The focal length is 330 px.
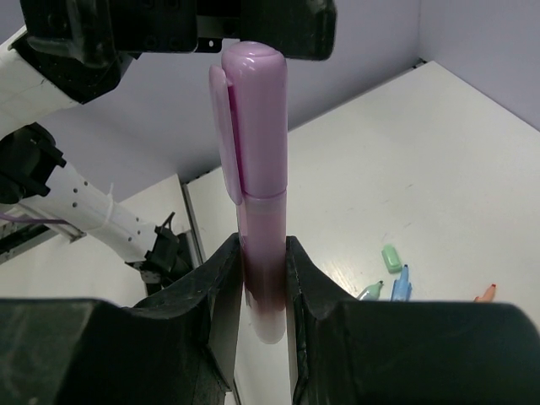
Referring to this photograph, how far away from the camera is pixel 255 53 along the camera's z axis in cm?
8.4

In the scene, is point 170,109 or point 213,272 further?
point 170,109

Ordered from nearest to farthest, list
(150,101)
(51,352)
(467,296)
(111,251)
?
(51,352) → (467,296) → (150,101) → (111,251)

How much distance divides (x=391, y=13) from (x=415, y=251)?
56.3 centimetres

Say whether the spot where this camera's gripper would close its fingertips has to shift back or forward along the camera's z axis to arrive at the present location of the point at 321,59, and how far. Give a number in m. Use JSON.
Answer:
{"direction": "back", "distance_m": 0.060}

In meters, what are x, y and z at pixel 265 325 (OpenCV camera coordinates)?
(-0.005, 0.057, 0.150)

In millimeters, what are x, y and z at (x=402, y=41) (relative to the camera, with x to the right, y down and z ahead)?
(319, -402, 833)

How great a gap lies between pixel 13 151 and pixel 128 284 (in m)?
0.410

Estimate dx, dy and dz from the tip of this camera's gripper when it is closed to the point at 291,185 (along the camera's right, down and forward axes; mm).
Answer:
(37, -52, 586)

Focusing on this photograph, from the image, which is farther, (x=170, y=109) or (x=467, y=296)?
(x=170, y=109)

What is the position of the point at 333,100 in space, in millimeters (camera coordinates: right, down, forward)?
(150, -265, 883)

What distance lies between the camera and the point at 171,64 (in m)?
0.670

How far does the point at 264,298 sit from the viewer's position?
0.139 meters

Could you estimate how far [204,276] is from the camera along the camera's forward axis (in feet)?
0.312

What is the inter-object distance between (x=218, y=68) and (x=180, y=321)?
65 millimetres

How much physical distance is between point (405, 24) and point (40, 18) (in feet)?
2.864

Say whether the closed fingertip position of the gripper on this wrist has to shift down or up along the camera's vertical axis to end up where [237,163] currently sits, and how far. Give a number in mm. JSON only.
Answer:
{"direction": "up", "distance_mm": 30}

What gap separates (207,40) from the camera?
0.499 ft

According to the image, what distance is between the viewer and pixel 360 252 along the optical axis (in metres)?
0.598

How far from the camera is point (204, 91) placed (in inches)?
29.02

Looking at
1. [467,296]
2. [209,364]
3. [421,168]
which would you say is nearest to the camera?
[209,364]

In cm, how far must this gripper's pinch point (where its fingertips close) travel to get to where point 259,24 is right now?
8.7

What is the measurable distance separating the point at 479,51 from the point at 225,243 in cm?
78.1

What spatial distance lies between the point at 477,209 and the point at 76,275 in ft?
2.810

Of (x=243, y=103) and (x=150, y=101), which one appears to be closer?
(x=243, y=103)

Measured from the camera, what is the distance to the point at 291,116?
87.0cm

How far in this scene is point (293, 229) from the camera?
2.197 ft
